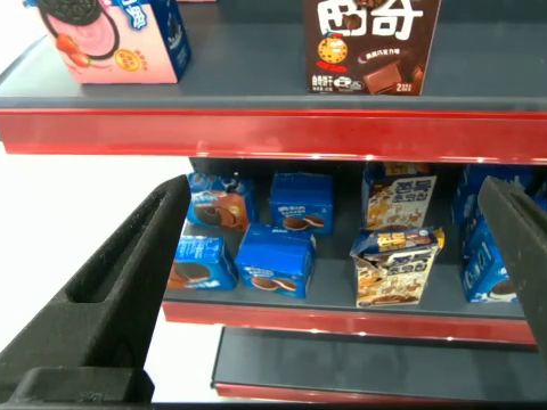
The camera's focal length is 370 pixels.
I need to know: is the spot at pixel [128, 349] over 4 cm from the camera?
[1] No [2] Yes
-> [2] Yes
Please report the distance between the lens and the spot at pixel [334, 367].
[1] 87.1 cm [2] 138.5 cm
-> [1] 87.1 cm
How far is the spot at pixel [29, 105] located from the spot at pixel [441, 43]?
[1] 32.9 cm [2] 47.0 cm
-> [1] 32.9 cm
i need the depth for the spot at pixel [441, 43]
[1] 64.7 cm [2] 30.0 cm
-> [2] 30.0 cm
